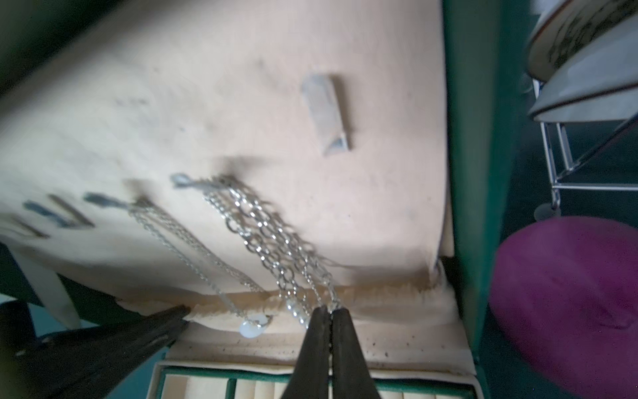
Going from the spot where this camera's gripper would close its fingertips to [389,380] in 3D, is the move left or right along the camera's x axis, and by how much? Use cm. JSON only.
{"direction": "right", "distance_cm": 3.4}

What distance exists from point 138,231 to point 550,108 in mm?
204

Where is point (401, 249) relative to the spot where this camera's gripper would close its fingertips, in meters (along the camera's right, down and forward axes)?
(0.029, -0.032, -0.010)

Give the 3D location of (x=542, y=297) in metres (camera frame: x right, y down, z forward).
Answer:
(0.107, 0.047, 0.109)

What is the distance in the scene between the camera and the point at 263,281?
0.115 m

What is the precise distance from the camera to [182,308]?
0.440 feet

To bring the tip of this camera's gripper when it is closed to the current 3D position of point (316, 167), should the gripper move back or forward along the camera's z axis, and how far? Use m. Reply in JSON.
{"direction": "back", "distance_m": 0.031}

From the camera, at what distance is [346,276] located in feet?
0.340

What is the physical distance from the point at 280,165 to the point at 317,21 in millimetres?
34

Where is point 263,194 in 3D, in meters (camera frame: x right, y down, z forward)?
(-0.020, 0.000, 0.074)

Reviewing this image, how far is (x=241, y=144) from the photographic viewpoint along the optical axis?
6.2 cm

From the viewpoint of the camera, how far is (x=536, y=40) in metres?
0.122

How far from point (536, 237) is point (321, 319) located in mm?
119

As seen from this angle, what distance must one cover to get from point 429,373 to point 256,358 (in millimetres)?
105

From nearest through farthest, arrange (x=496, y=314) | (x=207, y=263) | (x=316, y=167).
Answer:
(x=316, y=167)
(x=207, y=263)
(x=496, y=314)

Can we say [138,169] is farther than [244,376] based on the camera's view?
No

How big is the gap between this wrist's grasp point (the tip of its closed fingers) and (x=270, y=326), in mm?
47

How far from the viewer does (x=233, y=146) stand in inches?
2.45

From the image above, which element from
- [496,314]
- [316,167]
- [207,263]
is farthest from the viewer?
[496,314]

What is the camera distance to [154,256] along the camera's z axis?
0.360ft

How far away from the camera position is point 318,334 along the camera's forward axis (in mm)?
80

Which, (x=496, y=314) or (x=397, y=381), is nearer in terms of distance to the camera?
(x=397, y=381)

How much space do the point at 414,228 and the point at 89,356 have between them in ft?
0.484

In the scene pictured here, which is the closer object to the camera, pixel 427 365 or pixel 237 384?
pixel 427 365

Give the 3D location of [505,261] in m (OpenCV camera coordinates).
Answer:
(0.104, 0.035, 0.128)

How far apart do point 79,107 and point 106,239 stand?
0.230 feet

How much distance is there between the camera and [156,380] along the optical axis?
0.553 feet
